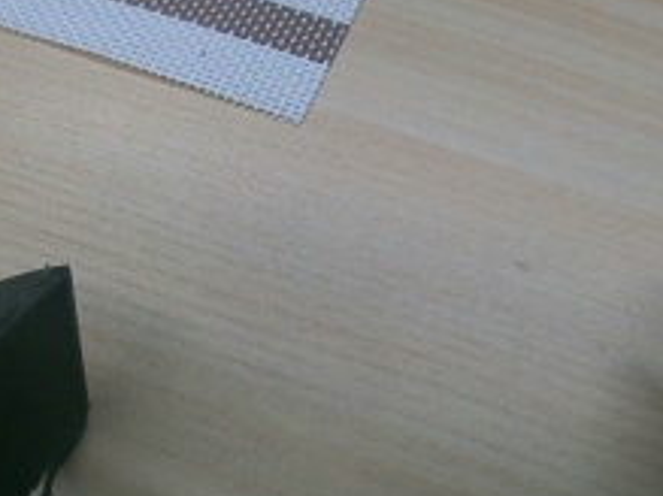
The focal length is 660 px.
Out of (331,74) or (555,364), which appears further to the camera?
(331,74)

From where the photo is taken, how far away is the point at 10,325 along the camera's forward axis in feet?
0.219

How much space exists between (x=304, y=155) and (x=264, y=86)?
17 millimetres

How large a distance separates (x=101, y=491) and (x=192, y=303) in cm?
3.0

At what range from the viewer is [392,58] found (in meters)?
0.127

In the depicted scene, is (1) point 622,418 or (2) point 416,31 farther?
(2) point 416,31

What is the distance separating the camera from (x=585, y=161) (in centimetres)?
11.7

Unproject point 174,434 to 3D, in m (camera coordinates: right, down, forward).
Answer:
(-0.023, 0.027, 0.095)

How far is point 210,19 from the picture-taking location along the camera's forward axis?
0.130 meters

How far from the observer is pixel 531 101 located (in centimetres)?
12.3

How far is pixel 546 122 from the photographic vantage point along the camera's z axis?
0.121 meters

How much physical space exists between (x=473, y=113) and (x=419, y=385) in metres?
0.053

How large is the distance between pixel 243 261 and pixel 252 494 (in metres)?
0.036

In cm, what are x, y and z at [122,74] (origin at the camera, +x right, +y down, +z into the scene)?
(-3.9, -3.3, 12.4)

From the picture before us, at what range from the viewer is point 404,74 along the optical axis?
0.125m

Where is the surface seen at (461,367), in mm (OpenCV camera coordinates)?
(20, 18, 100)

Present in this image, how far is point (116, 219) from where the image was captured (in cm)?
11.0

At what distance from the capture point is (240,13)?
0.131 meters

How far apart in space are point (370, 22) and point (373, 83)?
1.5cm
